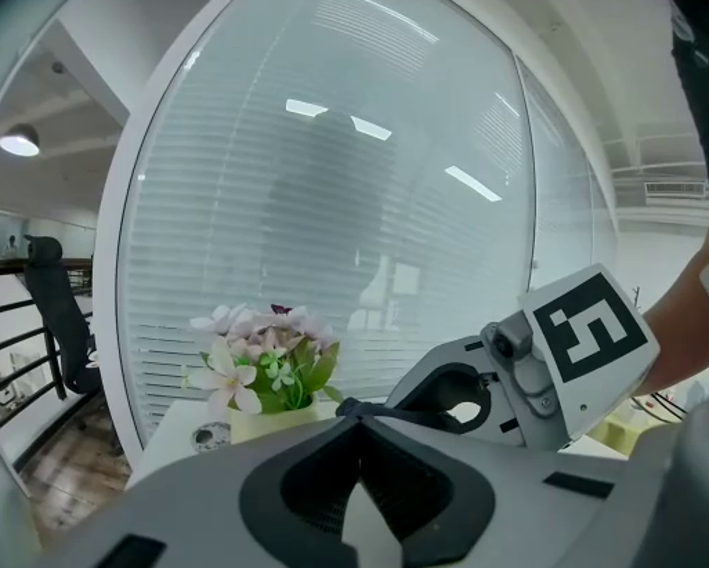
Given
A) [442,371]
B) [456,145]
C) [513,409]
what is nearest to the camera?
[513,409]

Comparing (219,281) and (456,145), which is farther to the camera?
(456,145)

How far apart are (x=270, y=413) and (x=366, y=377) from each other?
269mm

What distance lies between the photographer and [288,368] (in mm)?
191

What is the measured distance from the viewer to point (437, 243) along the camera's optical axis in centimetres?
46.8

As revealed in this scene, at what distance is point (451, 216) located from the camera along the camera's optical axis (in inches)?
18.80

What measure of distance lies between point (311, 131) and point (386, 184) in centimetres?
17.7

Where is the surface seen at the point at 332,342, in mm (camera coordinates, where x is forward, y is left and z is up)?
(281, 31, -81)

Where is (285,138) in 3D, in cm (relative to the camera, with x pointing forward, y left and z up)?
(34.3, 12.5, 26.9)

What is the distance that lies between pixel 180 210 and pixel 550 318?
482mm

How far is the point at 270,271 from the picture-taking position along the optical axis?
351 millimetres

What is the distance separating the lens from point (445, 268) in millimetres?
481

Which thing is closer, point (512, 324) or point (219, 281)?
point (512, 324)

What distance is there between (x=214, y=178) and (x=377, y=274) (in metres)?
0.347

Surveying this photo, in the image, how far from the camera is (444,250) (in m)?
0.475

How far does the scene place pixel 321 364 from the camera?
0.258 meters

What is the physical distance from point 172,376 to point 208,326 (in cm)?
24.9

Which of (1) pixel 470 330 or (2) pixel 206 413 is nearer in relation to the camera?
(2) pixel 206 413

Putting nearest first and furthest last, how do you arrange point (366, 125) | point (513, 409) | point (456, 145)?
point (513, 409) < point (366, 125) < point (456, 145)

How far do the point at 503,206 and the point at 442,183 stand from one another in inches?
9.98

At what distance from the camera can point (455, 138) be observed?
0.473m

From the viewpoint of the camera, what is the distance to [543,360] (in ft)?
0.318

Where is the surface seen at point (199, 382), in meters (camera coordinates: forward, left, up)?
(0.149, 0.140, -0.084)
